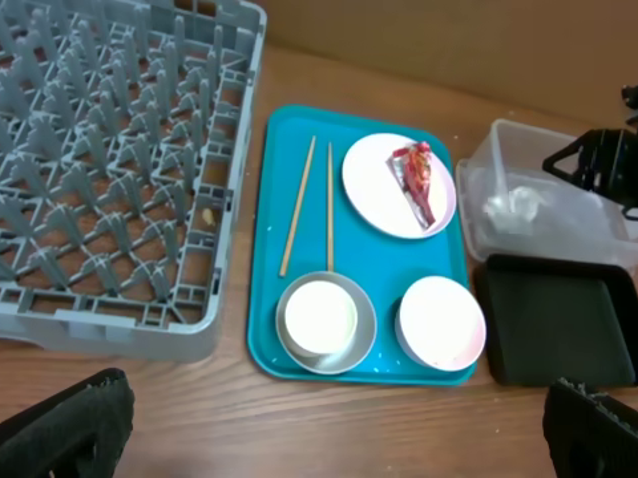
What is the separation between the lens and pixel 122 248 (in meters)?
0.505

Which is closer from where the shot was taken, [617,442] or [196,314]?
[617,442]

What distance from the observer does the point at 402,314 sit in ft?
1.742

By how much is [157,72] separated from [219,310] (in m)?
0.334

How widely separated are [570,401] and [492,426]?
534 millimetres

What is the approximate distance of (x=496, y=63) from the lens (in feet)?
2.511

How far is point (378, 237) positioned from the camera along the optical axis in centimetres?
62.5

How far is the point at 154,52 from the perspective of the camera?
2.143 ft

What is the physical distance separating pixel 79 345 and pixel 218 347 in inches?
5.58

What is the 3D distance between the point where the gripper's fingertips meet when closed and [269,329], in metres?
0.442

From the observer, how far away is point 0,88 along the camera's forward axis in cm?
54.0

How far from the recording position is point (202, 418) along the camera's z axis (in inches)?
18.52

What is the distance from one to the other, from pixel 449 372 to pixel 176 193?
0.414m

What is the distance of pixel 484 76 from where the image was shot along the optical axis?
0.795m

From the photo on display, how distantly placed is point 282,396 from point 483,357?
0.282m

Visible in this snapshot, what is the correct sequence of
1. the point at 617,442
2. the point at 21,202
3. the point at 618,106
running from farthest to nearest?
the point at 618,106 → the point at 21,202 → the point at 617,442

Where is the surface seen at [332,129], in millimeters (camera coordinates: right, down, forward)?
(23, -175, 691)

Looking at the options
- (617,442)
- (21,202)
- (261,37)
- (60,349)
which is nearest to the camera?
(617,442)

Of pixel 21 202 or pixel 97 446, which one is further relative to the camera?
pixel 21 202

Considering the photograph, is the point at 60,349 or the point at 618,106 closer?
the point at 60,349

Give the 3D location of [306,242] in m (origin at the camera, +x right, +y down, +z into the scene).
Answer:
(-0.016, 0.005, 0.592)

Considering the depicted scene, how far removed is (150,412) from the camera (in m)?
0.462

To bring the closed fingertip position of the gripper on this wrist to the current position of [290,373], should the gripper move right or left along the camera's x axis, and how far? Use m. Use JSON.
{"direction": "left", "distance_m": 0.037}

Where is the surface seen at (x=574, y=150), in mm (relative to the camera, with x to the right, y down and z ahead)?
(296, -102, 482)

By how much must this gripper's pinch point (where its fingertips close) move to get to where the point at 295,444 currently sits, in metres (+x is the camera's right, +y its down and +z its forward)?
(-0.029, 0.195, 0.386)

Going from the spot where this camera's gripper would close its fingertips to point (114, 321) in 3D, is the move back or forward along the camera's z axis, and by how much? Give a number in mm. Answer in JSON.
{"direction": "forward", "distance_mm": 299}

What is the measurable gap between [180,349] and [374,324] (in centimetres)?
21.8
